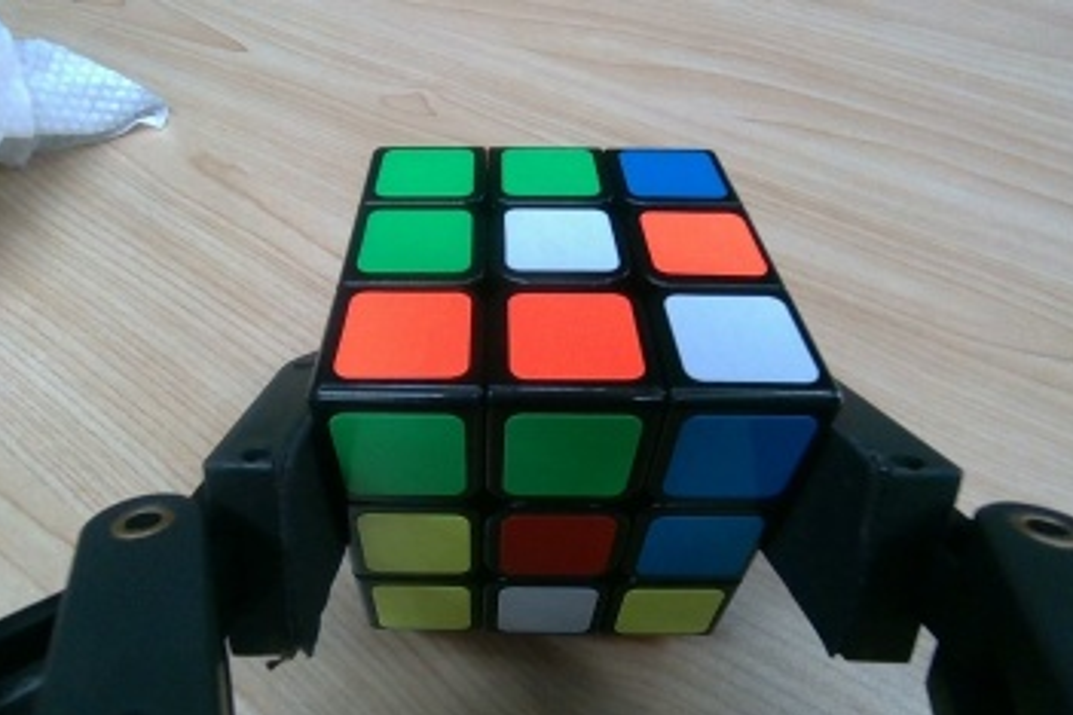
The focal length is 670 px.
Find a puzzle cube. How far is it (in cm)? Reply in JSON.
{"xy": [576, 398], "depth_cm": 6.2}
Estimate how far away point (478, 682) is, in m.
0.11
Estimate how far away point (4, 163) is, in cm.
20.2
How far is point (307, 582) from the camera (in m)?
0.07
